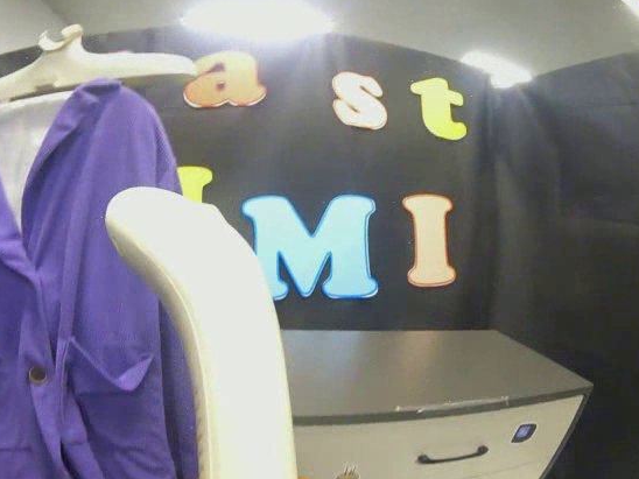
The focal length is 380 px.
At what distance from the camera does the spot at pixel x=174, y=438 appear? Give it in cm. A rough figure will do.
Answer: Depth: 36 cm.
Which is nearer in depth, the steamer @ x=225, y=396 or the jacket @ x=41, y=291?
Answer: The steamer is nearer the lens.
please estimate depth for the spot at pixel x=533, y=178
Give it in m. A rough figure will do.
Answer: Close to 1.04 m.
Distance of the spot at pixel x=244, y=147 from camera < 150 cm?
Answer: Yes
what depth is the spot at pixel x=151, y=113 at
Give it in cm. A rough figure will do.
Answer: Depth: 39 cm.
